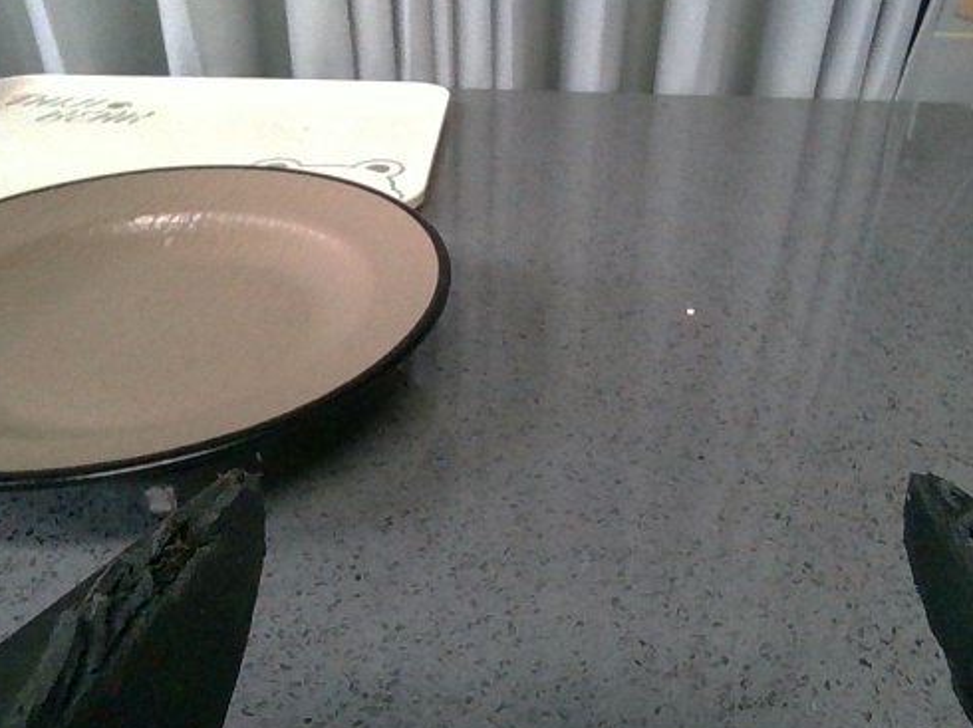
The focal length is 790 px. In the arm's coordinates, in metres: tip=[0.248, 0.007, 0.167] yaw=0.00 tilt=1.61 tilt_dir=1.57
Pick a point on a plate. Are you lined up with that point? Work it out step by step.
Plate: pixel (106, 310)
Going straight down, the gripper lands: below the picture
Gap right in the picture ≈ -0.171 m
Gap up in the picture ≈ 0.207 m
Picture right, in the arm's axes = (cos(yaw), sin(yaw)) = (cos(0.00), sin(0.00)) = (1.000, 0.000)
Picture up, in the arm's axes = (-sin(yaw), cos(yaw)) = (0.000, 1.000)
Move = gap right * picture right + gap up * picture up = -0.171 * (1.000, 0.000) + 0.207 * (0.000, 1.000) = (-0.171, 0.207) m
Target = tip + move = (0.248, 0.007) + (-0.171, 0.207) = (0.077, 0.214) m
Distance to move = sqrt((-0.171)^2 + 0.207^2) = 0.268 m
Lined up (within 0.02 m)? 0.268 >= 0.02, so no
